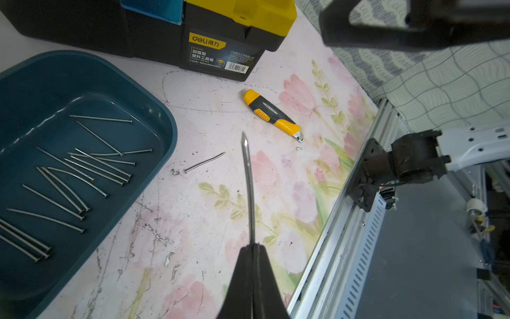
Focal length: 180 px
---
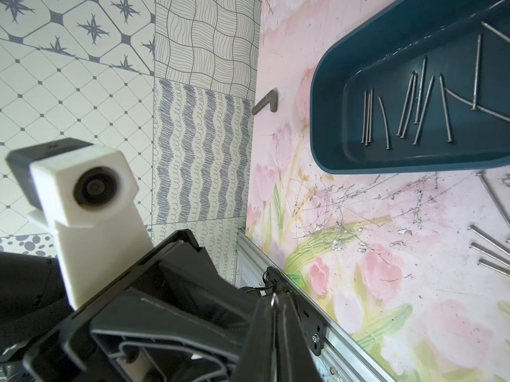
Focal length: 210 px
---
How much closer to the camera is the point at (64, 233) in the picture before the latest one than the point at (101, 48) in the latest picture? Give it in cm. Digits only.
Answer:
27.8
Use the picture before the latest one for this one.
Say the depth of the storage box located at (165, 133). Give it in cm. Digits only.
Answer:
25.6
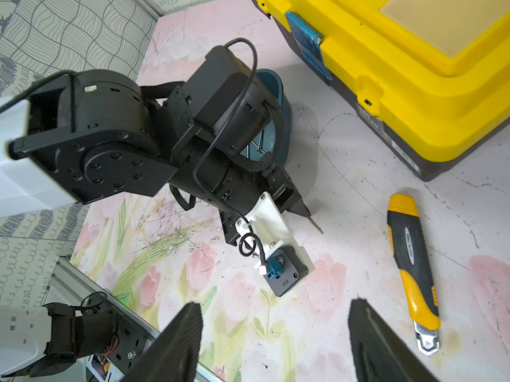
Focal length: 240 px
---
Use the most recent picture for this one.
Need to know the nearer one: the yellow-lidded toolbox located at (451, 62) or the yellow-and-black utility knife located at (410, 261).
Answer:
yellow-lidded toolbox
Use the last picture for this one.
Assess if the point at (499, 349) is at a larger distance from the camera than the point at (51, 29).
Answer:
No
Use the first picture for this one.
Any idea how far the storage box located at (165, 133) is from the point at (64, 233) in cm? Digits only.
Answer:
15.4
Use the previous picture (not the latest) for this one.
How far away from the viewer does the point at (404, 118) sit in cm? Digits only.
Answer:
25.6
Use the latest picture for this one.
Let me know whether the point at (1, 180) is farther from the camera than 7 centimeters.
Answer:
Yes
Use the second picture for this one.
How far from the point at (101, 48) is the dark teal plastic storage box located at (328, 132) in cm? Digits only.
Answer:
50.8
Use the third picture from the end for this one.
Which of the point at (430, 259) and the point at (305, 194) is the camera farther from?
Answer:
point at (430, 259)
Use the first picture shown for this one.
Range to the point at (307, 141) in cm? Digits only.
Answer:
40.7
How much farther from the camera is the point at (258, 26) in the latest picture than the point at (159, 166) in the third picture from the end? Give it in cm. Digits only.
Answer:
29.1
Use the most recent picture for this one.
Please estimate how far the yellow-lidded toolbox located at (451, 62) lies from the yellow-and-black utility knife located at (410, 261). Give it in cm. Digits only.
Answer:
19.6
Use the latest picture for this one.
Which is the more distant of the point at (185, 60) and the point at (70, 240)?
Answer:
point at (70, 240)
